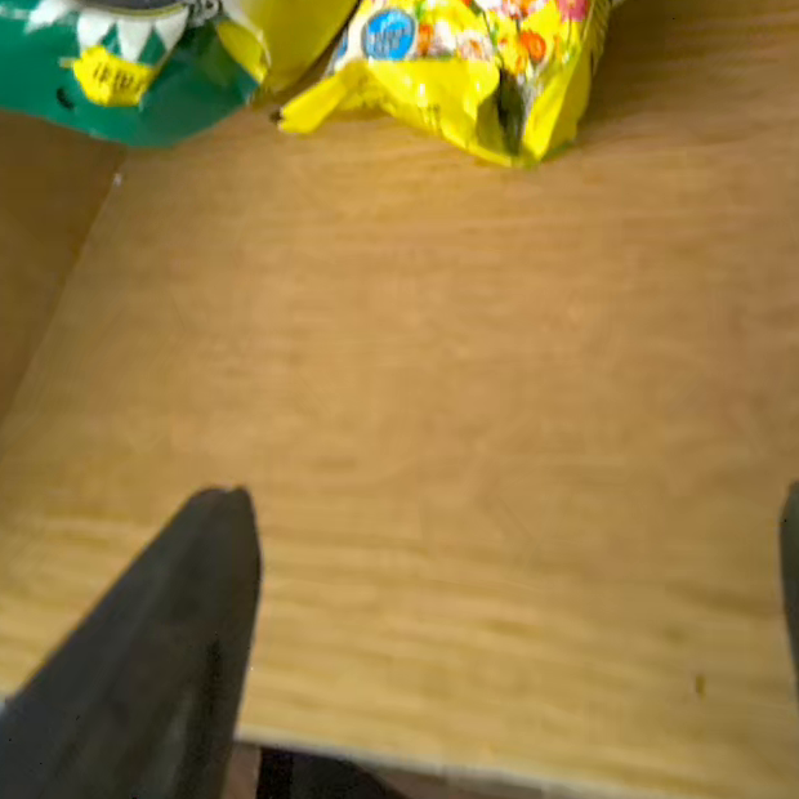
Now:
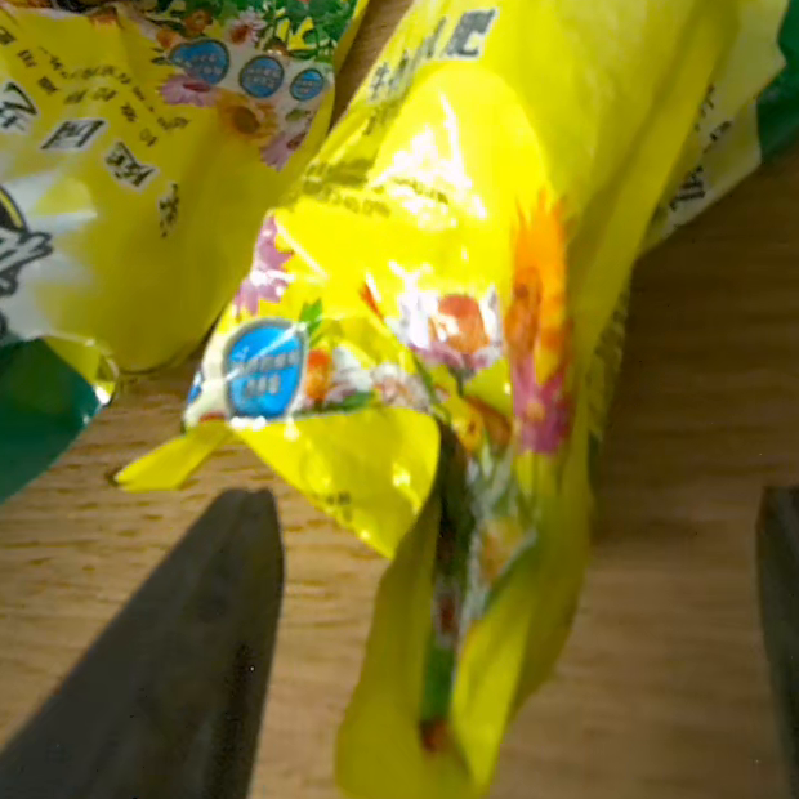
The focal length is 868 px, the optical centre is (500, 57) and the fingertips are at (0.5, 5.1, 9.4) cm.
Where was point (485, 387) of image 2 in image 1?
[534, 23]
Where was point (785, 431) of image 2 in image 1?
[694, 86]
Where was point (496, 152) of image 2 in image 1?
out of view
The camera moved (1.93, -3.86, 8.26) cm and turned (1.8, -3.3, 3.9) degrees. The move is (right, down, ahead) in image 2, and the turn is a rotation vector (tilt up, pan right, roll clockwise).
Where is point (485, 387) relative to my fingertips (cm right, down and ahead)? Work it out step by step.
Match in image 1: (534, 23)
Lens distortion: small, but non-square pixels can throw off triangulation
Depth by eye ≈ 8.9 cm
Right of the camera ≈ -0.2 cm
Down from the camera ≈ 3.1 cm
From the fingertips = (right, down, depth) - fingertips = (-0.2, 3.1, 8.9) - (0.5, 5.1, 9.4) = (-0.7, -2.0, -0.5) cm
Would closing now pinch that exact spot? no
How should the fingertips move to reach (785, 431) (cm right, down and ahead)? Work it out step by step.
Match in image 1: (694, 86)
Lens distortion: small
Without the rotation = (694, 86) rotated by (-1.8, 3.3, -3.9) degrees = (750, 99)
Shift in y = 99 - 431 = -332 px
Pixels from centre = 99 - 57 = 42 px
Depth = (focal length · move down - pixels from centre · move ahead) / shift = (868 · (-3.86) - 42 · 8.26) / (-332) = (-3350.48 - 346.92) / (-332) = -3697.4 / (-332) = 11.1 cm
Right of the camera ≈ 3.6 cm
Down from the camera ≈ 4.5 cm
From the fingertips = (right, down, depth) - fingertips = (3.6, 4.5, 11.1) - (0.5, 5.1, 9.4) = (3.1, -0.6, 1.7) cm
Would closing now pinch that exact spot? no
